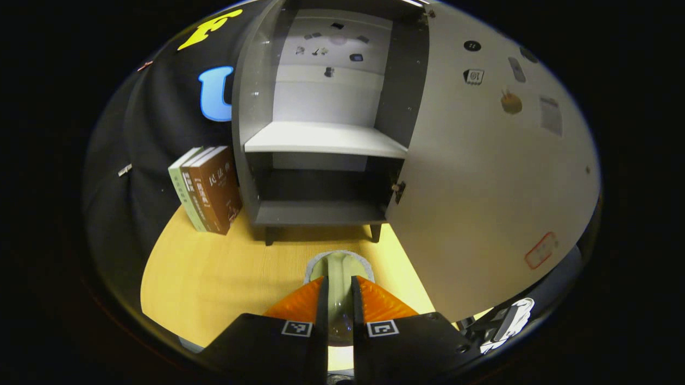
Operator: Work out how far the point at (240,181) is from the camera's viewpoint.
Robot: Approximately 309 mm
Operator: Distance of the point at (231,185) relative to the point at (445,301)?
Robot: Approximately 656 mm
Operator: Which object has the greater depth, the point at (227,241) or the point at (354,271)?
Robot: The point at (227,241)
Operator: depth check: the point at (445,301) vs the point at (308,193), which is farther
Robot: The point at (308,193)
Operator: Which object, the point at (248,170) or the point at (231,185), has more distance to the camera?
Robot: The point at (231,185)
